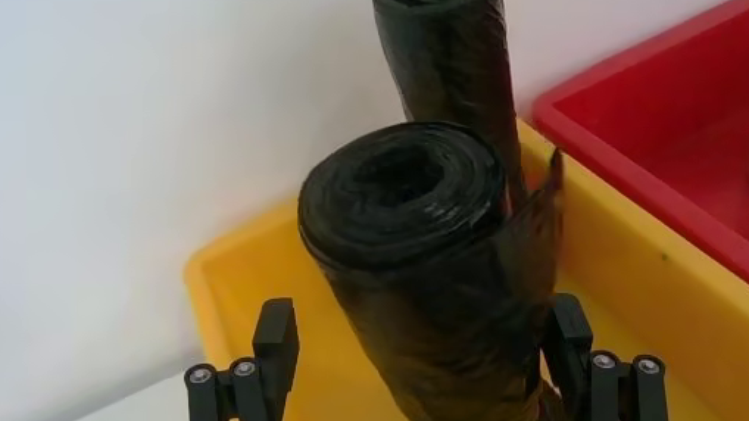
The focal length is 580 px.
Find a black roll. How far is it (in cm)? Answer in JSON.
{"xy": [437, 3], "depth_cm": 18.9}
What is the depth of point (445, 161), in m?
0.124
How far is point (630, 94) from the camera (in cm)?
32.9
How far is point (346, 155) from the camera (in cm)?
13.4
